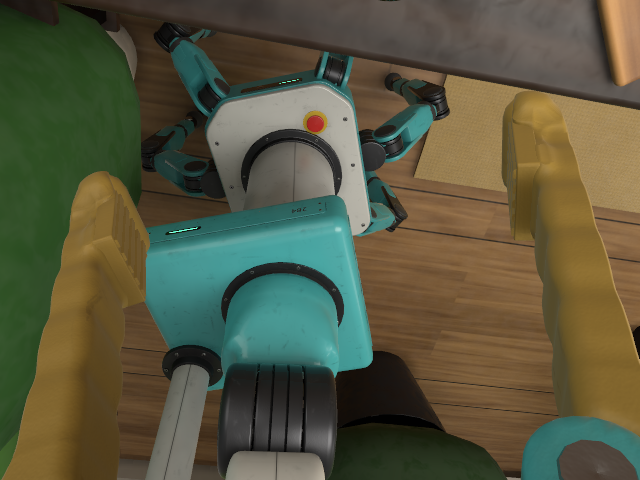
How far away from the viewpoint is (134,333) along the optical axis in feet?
6.138

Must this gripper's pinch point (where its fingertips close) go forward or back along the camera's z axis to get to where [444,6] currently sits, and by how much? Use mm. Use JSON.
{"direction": "forward", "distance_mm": 262}

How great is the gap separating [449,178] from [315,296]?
0.999 m

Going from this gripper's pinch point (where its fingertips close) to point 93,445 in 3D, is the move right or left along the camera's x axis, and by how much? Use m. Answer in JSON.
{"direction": "left", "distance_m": 0.041}

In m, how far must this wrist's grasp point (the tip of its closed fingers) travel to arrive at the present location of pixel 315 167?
0.761

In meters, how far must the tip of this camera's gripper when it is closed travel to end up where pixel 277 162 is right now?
0.757

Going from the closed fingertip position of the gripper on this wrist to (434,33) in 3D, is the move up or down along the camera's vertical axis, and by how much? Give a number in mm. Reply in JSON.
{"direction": "up", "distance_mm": 160}

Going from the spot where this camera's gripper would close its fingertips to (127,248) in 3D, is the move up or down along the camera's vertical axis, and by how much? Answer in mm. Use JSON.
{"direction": "down", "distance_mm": 25}

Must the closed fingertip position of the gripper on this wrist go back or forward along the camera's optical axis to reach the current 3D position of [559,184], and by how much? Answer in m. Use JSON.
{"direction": "back", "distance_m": 0.051}

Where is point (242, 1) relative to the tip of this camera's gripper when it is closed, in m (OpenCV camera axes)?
(-0.063, -0.179, 0.255)

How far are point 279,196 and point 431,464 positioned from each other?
3.098 feet

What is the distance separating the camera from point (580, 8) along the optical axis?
0.441m

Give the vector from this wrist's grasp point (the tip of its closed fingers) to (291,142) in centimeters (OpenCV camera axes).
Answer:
(-5.3, -16.6, 80.8)

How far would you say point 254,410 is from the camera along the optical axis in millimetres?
504

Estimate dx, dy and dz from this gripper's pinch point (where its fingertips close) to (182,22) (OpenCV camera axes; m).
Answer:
(-0.117, -0.166, 0.266)

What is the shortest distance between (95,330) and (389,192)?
1.258 meters

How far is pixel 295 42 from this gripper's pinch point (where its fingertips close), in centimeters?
31.7

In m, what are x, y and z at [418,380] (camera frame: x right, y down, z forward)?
(0.400, 0.570, 2.065)

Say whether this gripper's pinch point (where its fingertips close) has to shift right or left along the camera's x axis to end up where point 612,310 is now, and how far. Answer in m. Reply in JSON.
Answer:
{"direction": "right", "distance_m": 0.054}

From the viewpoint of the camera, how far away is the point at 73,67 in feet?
2.245
